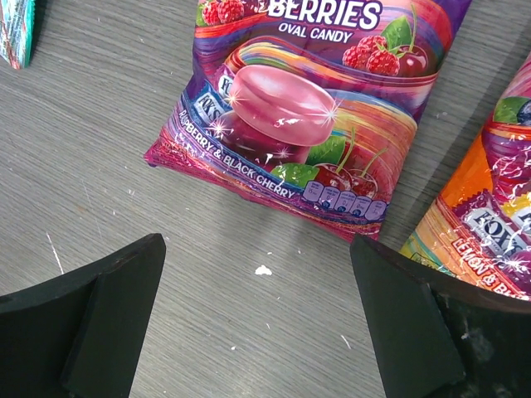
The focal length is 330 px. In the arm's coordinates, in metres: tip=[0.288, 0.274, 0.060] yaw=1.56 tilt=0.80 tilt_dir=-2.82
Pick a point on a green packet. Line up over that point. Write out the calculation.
Green packet: pixel (17, 12)
Spot straight below the gripper: (282, 222)
Error right in the image ≈ -0.174 m
Error up in the image ≈ 0.133 m
Image right, in the arm's axes = (cos(yaw), sin(yaw)) = (cos(1.56), sin(1.56)) = (0.011, 1.000)
Image up, in the arm's axes = (-sin(yaw), cos(yaw)) = (-1.000, 0.011)
Move = error right · image right + error up · image up = -0.174 · (0.011, 1.000) + 0.133 · (-1.000, 0.011) = (-0.135, -0.173) m
Target = tip + move = (0.288, 0.274) + (-0.135, -0.173) = (0.153, 0.101) m
Distance to move = √((-0.135)² + (-0.173)²) = 0.219 m
Lined up to begin with (within 0.02 m)? 0.219 ≥ 0.02, so no
